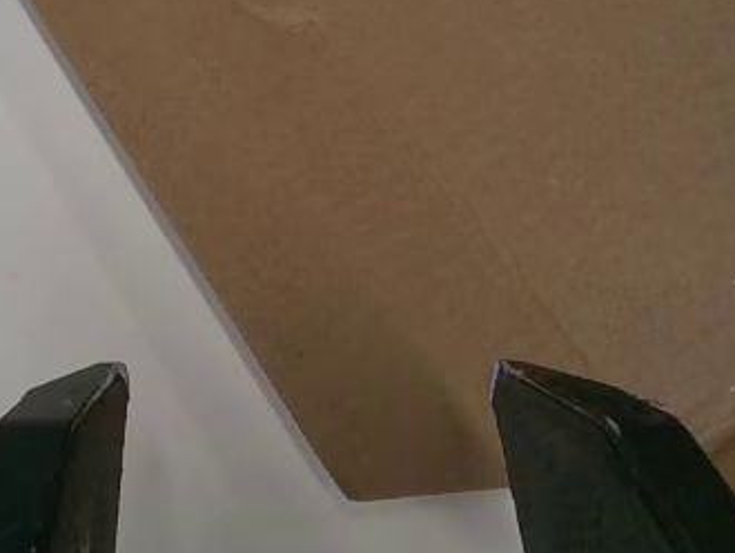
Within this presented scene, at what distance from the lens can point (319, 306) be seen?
126 millimetres

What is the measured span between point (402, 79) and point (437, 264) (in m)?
0.030

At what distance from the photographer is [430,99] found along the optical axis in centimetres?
13.5

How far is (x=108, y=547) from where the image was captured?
0.084m

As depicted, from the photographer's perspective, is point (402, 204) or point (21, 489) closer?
point (21, 489)

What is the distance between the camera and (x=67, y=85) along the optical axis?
149 millimetres

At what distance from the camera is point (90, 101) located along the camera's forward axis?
147mm

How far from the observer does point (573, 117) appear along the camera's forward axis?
0.432ft

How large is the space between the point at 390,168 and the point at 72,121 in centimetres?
5.8

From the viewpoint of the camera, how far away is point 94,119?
14.6 centimetres

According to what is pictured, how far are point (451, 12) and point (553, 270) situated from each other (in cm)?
4.4

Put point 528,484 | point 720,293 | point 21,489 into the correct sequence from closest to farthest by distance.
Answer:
point 21,489 < point 528,484 < point 720,293

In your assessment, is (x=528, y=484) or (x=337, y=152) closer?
(x=528, y=484)

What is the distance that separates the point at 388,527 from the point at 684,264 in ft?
0.174

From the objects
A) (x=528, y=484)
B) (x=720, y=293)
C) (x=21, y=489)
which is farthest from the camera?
(x=720, y=293)

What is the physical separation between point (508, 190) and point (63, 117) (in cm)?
7.7

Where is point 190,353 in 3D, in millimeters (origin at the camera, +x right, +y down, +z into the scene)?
(-27, 12, 131)

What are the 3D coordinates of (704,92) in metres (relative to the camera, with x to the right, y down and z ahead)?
(0.047, -0.026, 0.132)

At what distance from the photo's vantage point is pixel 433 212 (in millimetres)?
128

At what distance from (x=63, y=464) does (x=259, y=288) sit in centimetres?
6.3

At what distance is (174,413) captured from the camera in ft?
0.423

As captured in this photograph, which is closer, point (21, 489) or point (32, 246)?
point (21, 489)

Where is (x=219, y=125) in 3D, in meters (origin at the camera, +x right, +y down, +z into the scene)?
(-0.024, -0.024, 0.138)
